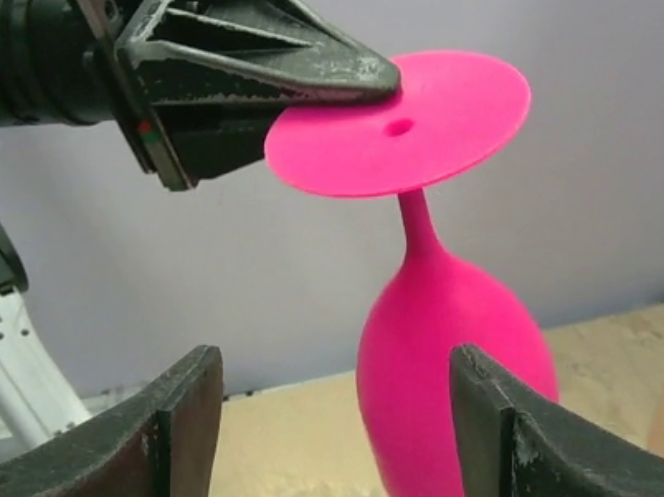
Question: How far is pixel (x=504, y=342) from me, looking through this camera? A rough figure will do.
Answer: 21 cm.

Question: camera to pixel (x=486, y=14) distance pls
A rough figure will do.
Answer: 66 cm.

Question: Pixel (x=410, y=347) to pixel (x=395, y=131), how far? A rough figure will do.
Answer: 7 cm.

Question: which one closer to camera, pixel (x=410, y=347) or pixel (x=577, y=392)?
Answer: Pixel (x=410, y=347).

